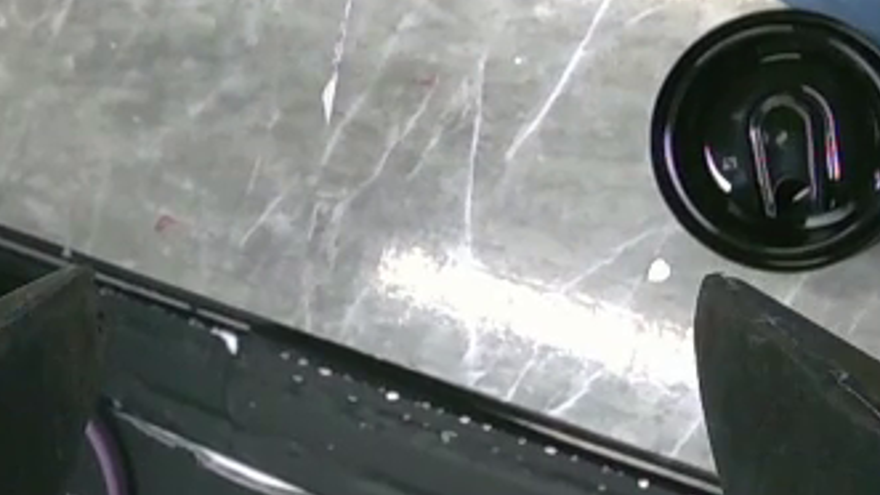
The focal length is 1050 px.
- Would the black lid be in the half of this photo touching the neighbouring image if the neighbour went on the right?
- Yes
- Suppose the picture is rotated 270 degrees clockwise. Is the black lid then in the bottom or top half?
- Top
